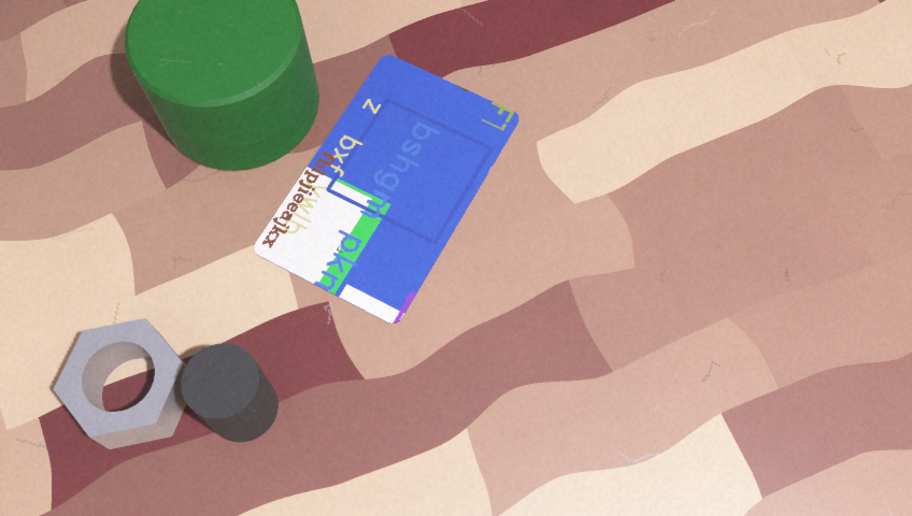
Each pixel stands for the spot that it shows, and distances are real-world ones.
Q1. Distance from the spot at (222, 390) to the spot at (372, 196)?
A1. 0.087 m

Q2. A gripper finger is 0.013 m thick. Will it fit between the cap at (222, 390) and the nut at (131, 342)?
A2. No

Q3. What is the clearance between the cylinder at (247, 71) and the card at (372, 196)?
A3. 0.006 m

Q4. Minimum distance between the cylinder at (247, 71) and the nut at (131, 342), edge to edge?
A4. 0.059 m

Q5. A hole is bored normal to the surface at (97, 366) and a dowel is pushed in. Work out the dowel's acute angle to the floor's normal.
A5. 90°

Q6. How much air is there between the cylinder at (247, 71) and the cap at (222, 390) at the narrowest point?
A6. 0.069 m

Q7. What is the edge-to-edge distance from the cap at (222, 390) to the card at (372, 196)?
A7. 0.033 m

